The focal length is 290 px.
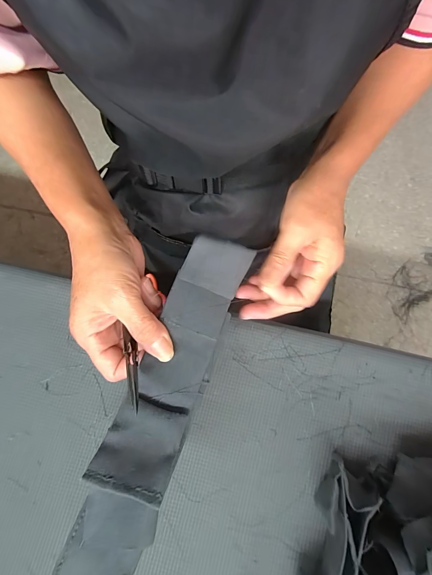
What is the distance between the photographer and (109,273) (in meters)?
0.195

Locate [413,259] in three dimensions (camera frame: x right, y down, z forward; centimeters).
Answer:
(84.0, -11.7, 123.8)

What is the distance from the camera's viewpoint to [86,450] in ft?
0.978

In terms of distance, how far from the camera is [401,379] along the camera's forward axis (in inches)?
11.94

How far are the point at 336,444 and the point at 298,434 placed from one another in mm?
39

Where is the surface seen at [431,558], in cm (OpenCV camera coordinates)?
(13.5, 17.0, 18.4)

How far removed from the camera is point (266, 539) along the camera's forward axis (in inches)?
10.82

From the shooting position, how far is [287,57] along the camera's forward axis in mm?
160

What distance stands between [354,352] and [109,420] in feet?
0.861

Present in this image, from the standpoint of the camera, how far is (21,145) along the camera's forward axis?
0.239 m

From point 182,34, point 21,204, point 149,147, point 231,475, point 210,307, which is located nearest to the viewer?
point 182,34

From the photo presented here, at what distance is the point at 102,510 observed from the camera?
0.579 feet

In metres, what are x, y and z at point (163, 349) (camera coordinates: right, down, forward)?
(-0.036, 0.043, 0.204)

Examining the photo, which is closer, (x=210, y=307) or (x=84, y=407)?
(x=210, y=307)

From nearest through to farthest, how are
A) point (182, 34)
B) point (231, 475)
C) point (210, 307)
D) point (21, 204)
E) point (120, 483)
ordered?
point (182, 34) → point (120, 483) → point (210, 307) → point (231, 475) → point (21, 204)

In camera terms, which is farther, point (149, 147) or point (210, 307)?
point (149, 147)

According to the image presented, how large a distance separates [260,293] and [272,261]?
0.129 ft

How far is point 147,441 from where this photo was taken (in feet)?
0.614

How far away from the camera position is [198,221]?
310 mm

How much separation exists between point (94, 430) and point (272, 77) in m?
0.337

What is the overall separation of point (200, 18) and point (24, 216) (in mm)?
1322

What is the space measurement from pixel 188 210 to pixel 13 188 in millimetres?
1252

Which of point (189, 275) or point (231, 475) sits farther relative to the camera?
point (231, 475)
